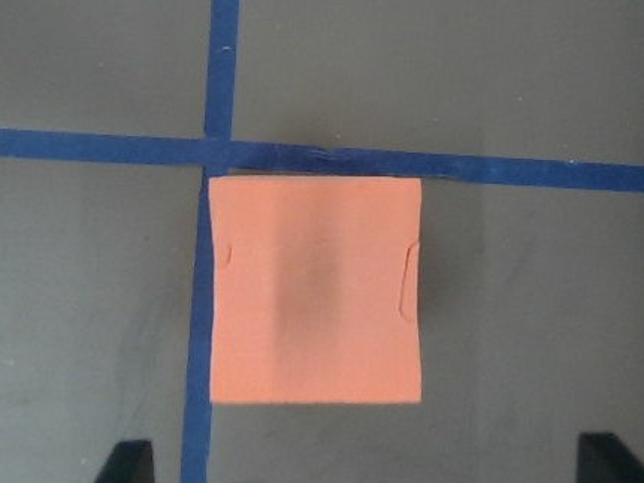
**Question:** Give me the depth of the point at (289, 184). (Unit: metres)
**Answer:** approximately 0.192 metres

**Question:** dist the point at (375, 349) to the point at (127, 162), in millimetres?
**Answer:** approximately 113 millimetres

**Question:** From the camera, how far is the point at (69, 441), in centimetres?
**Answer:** approximately 25.2 centimetres

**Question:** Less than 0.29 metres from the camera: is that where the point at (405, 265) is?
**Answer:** yep

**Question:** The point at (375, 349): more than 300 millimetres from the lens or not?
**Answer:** nope

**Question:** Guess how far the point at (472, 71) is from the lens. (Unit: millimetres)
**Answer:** approximately 248 millimetres

